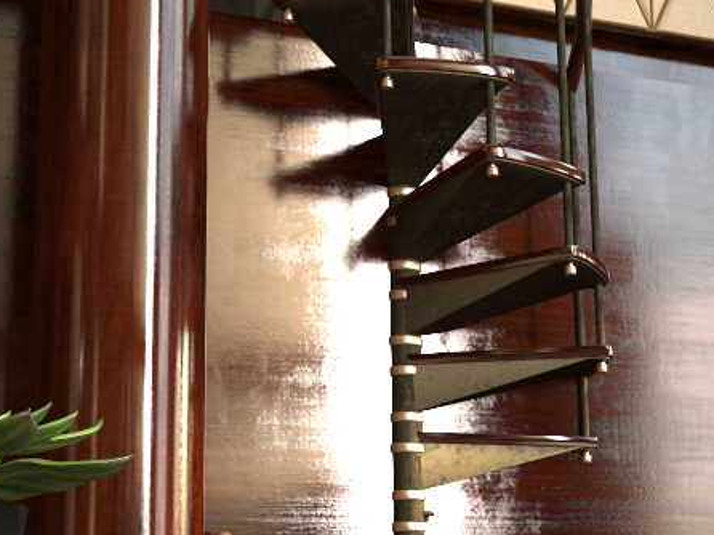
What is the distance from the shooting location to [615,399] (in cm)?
321

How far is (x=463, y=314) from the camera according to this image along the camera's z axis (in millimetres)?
3031

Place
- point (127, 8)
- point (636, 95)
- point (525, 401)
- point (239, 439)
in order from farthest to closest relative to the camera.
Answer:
point (636, 95) → point (525, 401) → point (239, 439) → point (127, 8)

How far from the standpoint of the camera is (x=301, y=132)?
312 centimetres

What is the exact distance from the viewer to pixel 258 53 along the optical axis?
10.3 ft

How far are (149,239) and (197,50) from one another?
401 mm

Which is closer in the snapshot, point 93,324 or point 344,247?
point 93,324

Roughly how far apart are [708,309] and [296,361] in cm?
104

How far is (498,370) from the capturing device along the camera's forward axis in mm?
3010

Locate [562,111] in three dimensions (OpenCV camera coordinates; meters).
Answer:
(0.43, -0.32, 2.93)

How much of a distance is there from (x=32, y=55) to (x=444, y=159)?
0.90 meters

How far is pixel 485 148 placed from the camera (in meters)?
2.76

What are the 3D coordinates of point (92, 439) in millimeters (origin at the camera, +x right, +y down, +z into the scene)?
(-446, 293, 2440)

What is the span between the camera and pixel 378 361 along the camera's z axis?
3048mm

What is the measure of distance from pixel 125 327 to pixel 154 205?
228 mm

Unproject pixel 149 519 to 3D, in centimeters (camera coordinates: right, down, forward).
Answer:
(-35, 43, 243)

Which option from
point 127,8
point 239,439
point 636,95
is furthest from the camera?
point 636,95

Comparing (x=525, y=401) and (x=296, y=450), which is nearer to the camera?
(x=296, y=450)

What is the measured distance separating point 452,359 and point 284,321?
37cm

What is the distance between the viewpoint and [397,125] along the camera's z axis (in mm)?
2957

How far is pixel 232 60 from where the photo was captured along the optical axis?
3.11 metres

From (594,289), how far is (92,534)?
1.21m

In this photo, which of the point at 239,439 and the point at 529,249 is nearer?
the point at 239,439
